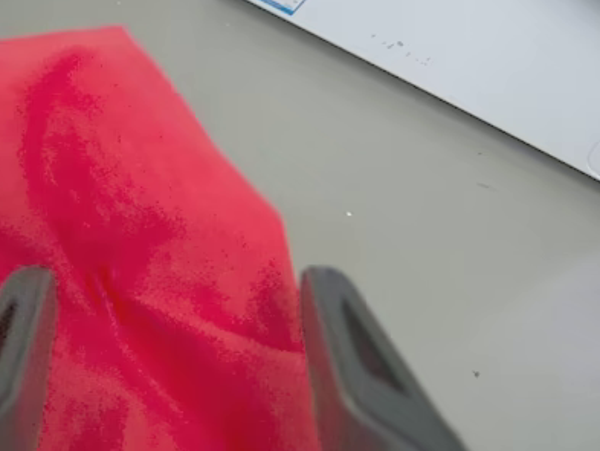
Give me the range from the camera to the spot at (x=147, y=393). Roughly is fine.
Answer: Approximately 11 centimetres.
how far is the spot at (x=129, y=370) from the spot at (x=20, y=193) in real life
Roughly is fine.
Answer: Approximately 3 centimetres.
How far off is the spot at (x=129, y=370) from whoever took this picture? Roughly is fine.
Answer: Approximately 11 centimetres.
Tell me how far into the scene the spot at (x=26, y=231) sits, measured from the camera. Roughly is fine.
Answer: Approximately 11 centimetres.
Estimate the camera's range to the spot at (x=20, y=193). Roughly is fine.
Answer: Approximately 11 centimetres.
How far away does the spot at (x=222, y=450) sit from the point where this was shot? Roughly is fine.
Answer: Approximately 12 centimetres.
